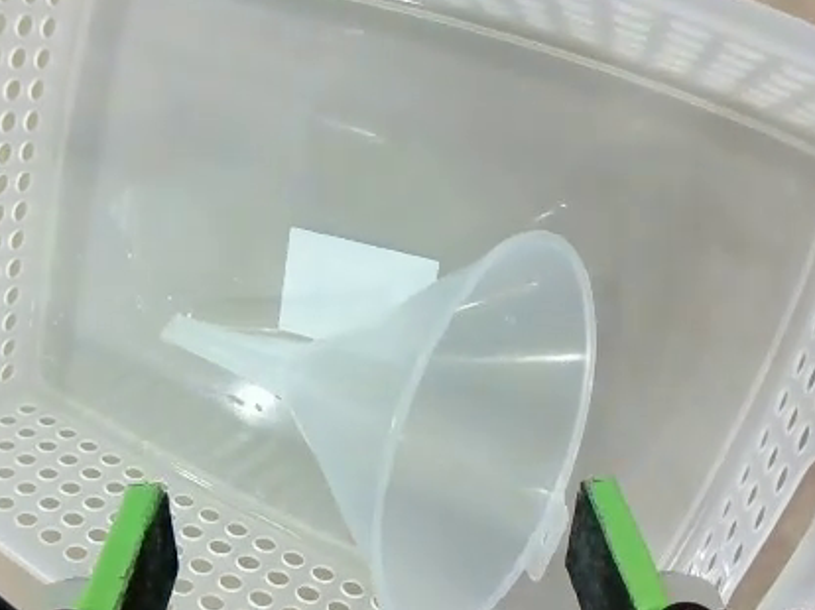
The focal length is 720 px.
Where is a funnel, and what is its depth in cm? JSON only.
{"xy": [438, 414], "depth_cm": 22.6}
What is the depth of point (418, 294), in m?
0.219
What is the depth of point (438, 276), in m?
0.216
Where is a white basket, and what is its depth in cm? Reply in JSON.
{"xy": [128, 50], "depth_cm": 23.8}
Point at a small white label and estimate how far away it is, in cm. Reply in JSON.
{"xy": [341, 282], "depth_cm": 22.8}
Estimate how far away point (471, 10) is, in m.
0.183
